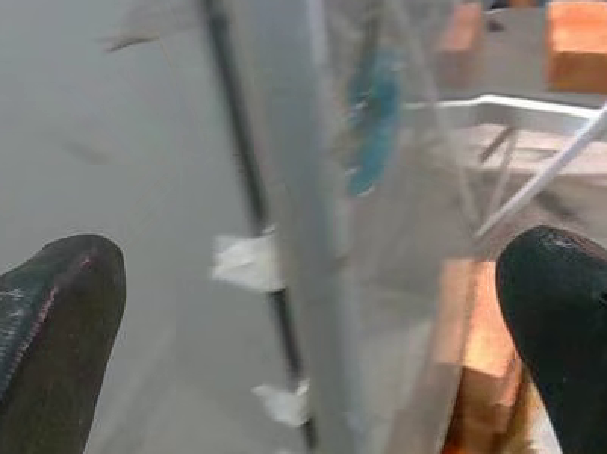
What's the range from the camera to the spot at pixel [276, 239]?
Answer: Estimated at 292 millimeters.
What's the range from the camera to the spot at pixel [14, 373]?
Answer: Estimated at 60 millimeters.
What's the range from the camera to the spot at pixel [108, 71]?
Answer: Estimated at 260 millimeters.
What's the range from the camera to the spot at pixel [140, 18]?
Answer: Estimated at 236 millimeters.
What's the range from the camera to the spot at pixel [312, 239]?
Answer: Estimated at 295 millimeters.
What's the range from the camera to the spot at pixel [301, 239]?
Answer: Estimated at 294 millimeters.
